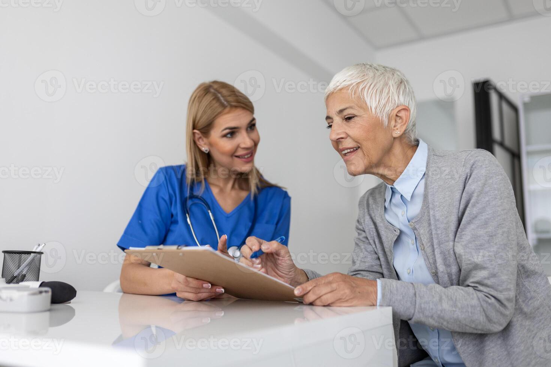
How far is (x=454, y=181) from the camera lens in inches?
44.6

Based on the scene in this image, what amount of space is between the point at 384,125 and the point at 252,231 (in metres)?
0.76

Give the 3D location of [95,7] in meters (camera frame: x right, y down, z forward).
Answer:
(-0.84, -0.83, 2.18)

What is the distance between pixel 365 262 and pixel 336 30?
3.07m

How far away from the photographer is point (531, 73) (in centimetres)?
395

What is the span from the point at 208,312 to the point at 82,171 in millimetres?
1409

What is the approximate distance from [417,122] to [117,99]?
423 centimetres

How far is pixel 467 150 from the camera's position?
1198 millimetres

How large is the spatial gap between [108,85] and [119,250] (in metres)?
0.79

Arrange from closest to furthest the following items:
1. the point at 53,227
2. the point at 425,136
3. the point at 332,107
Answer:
the point at 332,107 → the point at 53,227 → the point at 425,136

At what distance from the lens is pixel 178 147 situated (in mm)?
2604

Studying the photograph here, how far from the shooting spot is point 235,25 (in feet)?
10.0

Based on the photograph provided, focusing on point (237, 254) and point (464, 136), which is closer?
point (237, 254)

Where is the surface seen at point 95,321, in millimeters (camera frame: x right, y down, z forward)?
(-289, 222, 747)

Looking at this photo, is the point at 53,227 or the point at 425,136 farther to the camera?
the point at 425,136

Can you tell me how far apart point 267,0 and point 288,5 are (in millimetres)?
280

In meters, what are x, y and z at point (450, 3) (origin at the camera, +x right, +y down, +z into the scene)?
(1.41, -1.45, 3.73)

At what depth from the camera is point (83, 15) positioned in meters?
2.11

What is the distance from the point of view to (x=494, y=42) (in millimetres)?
4148

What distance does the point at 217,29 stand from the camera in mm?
2941

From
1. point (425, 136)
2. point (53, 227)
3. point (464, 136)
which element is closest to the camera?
point (53, 227)

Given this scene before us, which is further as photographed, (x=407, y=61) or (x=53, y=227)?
(x=407, y=61)

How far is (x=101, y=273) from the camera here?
2104 millimetres
